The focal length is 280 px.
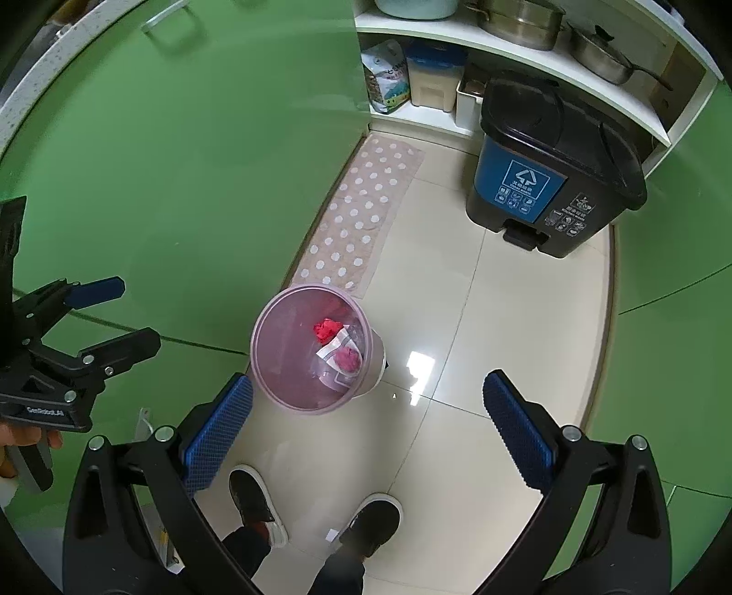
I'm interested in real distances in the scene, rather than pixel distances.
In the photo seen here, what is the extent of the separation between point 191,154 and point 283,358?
0.40m

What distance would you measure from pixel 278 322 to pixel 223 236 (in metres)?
0.19

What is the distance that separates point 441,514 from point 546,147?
0.87 m

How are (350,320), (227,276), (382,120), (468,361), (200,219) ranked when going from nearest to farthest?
1. (200,219)
2. (227,276)
3. (350,320)
4. (468,361)
5. (382,120)

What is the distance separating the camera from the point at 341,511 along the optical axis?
59.0 centimetres

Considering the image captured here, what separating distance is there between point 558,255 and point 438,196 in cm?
40.8

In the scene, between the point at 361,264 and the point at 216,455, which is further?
the point at 361,264

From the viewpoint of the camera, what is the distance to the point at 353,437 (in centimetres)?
64.6

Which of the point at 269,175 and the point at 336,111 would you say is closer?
the point at 269,175

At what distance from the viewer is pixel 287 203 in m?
0.60

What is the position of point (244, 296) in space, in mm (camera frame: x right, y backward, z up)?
(-263, -571, 1)

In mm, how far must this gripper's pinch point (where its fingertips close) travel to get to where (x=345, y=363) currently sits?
460

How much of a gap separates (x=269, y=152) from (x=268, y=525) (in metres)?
0.91

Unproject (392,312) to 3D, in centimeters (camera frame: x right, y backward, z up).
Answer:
(6.7, -71.9, -4.0)

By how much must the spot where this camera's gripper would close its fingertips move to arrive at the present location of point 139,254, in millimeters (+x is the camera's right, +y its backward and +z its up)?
(-303, -153, 93)

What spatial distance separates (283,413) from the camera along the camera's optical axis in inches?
26.78

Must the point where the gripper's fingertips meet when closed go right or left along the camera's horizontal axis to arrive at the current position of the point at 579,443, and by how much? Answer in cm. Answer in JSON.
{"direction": "right", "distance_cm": 6.1}

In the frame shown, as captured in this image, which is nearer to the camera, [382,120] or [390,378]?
[390,378]

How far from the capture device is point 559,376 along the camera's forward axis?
0.61 m

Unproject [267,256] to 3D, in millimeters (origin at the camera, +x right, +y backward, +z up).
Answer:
(-222, -605, 92)

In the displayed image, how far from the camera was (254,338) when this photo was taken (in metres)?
0.45

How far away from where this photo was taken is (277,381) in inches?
18.53

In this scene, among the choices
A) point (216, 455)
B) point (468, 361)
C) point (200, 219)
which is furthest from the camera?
point (468, 361)

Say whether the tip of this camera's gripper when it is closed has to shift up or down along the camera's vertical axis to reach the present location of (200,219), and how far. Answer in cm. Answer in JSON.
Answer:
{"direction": "up", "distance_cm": 15.8}

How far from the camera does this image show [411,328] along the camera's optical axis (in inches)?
27.67

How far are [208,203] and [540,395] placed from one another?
2.795 ft

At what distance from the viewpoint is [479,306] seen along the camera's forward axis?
0.69 metres
